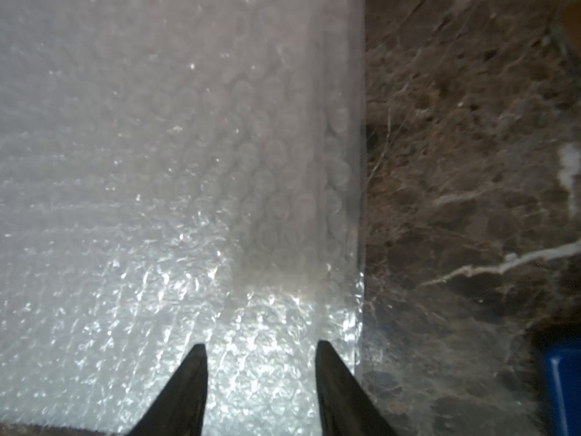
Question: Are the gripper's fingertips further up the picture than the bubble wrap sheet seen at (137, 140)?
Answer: No.

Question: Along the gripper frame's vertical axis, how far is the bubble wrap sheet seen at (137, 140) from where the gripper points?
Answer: Up by 6.8 centimetres.

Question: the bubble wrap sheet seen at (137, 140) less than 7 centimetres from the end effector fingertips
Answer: No.

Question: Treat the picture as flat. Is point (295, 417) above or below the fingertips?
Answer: Below.

